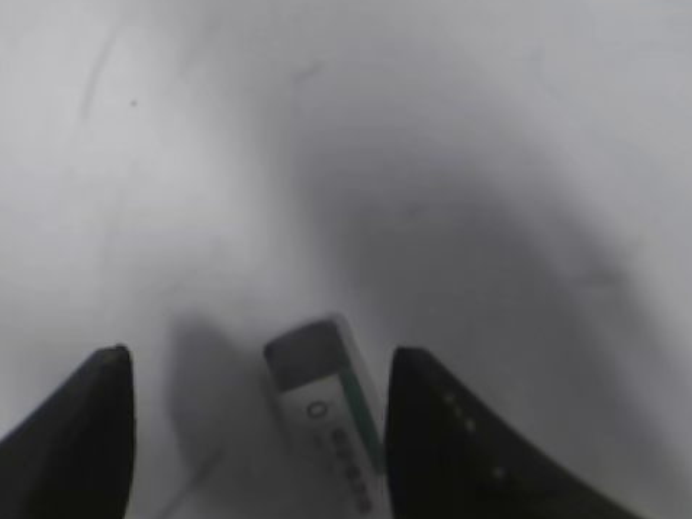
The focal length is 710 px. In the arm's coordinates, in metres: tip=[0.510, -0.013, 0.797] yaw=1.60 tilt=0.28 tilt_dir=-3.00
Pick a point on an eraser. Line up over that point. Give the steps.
Eraser: pixel (327, 410)
Going straight down, the gripper lands at: (261, 376)
Error right in the picture ≈ 0.013 m
Error up in the picture ≈ -0.006 m
Picture right, in the arm's axes = (cos(yaw), sin(yaw)) = (cos(1.60), sin(1.60)) = (-0.029, 1.000)
Picture up, in the arm's axes = (-sin(yaw), cos(yaw)) = (-1.000, -0.029)
Move = error right · picture right + error up · picture up = 0.013 · (-0.029, 1.000) + (-0.006) · (-1.000, -0.029) = (0.006, 0.013) m
Target = tip + move = (0.510, -0.013) + (0.006, 0.013) = (0.516, 0.000) m
Length of the move = √(0.006² + 0.013²) = 0.014 m
Lined up already (within 0.02 m)? 0.014 < 0.02, so yes
